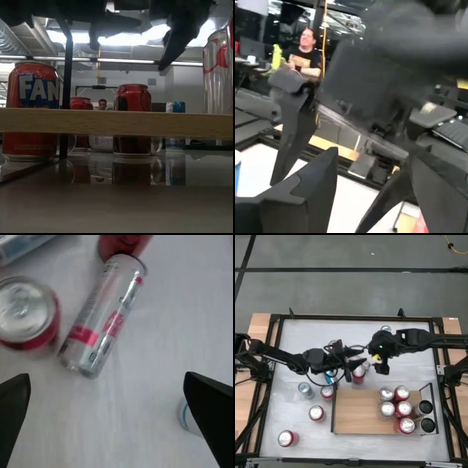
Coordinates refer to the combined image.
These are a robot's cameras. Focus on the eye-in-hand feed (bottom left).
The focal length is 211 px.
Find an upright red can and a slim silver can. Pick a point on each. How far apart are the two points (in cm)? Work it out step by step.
Upright red can: pixel (20, 312), depth ≈ 16.6 cm
Slim silver can: pixel (103, 316), depth ≈ 24.1 cm
Gap in the image plane ≈ 7.2 cm
Depth gap = 24.1 − 16.6 = 7.5 cm
Total distance = √(gap in the image plane² + depth gap²) = √(7.2² + 7.5²) = 10.4 cm
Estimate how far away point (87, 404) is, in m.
0.285
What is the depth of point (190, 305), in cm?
32.3
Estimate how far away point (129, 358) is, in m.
0.300
